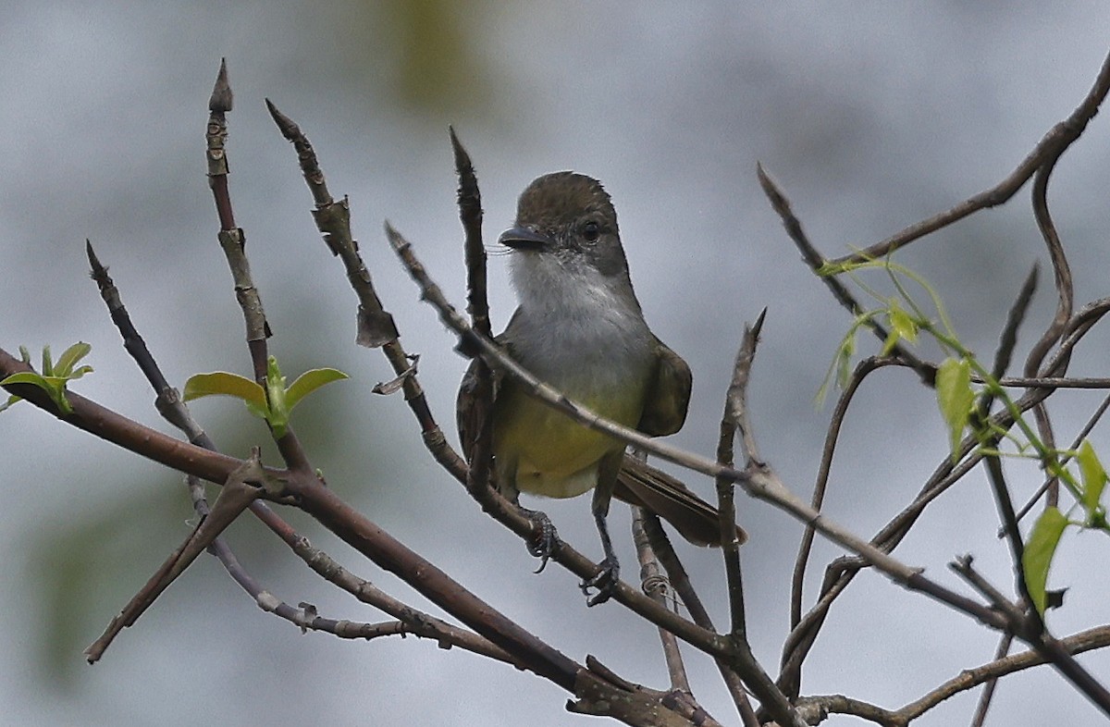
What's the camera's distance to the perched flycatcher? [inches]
26.1 in
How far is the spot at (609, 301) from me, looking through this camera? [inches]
27.2 in
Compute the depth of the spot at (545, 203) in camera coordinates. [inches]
26.4 in
